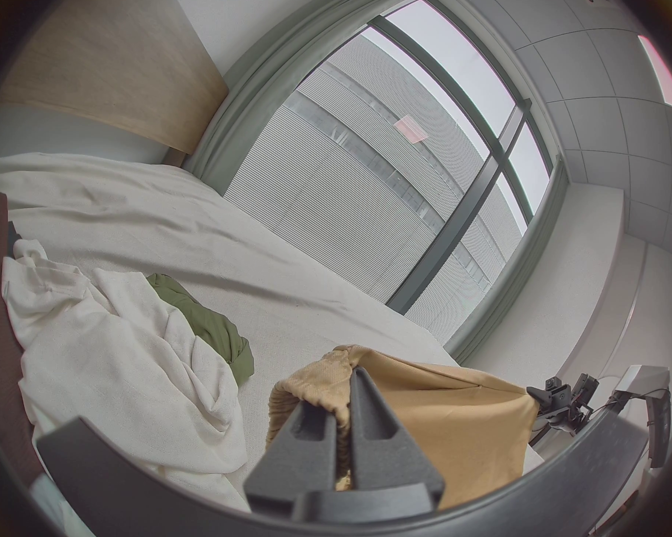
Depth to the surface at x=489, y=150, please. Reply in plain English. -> The depth is 119.9 cm.
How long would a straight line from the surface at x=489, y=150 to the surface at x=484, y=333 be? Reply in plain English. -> Just about 164.3 cm.
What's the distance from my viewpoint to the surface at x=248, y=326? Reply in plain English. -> Depth: 26.6 cm.
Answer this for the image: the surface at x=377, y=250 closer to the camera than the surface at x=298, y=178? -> No
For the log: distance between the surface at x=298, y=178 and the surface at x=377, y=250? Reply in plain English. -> Just about 66.7 cm.
